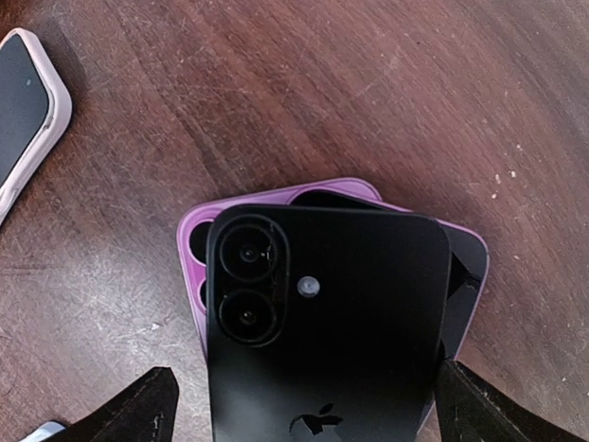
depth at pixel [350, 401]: 9 centimeters.
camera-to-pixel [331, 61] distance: 11 centimeters.
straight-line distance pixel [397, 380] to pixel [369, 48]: 12 centimeters.
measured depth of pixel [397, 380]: 9 centimeters.
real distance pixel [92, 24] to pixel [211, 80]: 8 centimeters.
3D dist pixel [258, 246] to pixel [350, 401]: 6 centimeters.
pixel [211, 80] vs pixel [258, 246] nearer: Pixel [258, 246].
